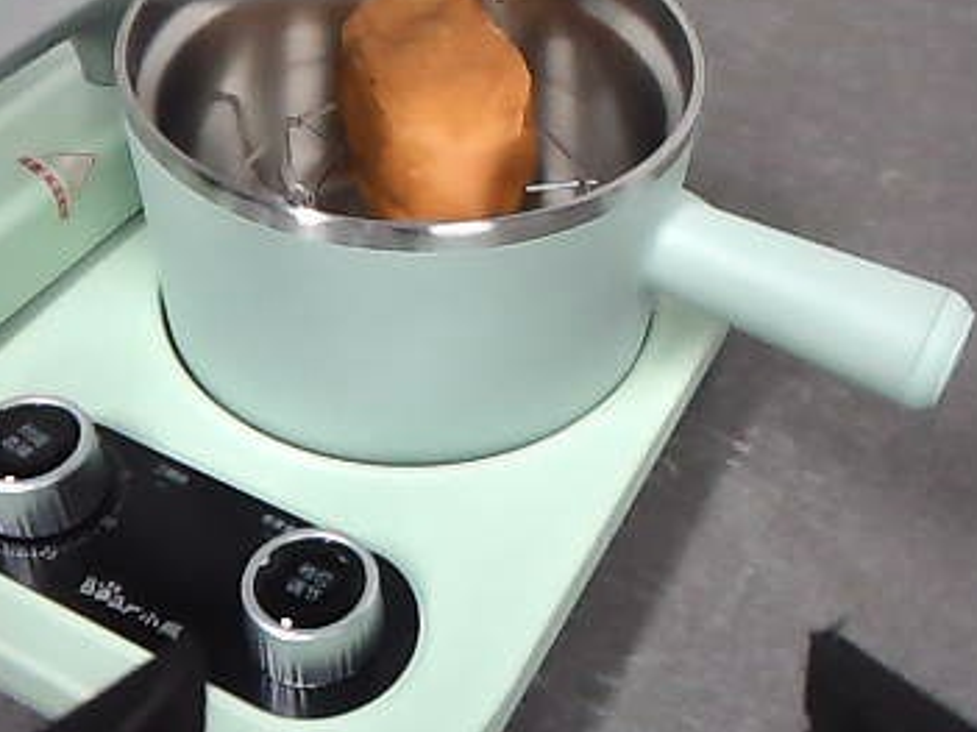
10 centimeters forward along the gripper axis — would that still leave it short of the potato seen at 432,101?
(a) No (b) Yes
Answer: (b)
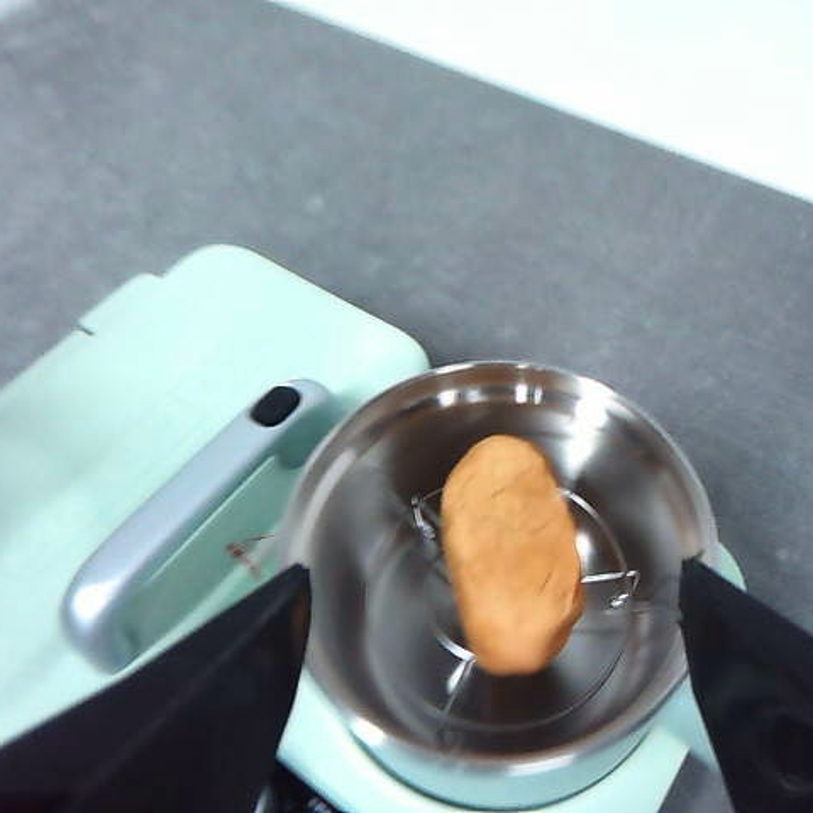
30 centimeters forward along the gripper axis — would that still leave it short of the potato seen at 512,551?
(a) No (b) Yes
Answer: (a)
